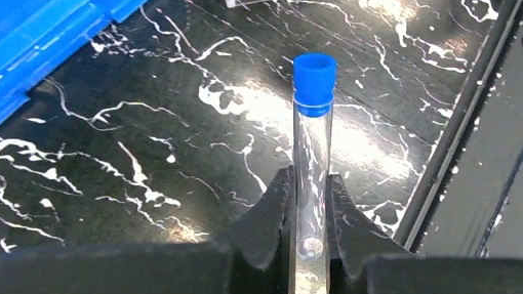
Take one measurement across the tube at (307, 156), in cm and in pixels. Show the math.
Actual span ≈ 1.2 cm
Endpoints: (293, 156), (329, 156)
Span in pixels = 329 - 293 = 36 px
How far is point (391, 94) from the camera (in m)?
0.350
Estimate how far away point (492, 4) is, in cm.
37.4
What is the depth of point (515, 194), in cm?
37.9
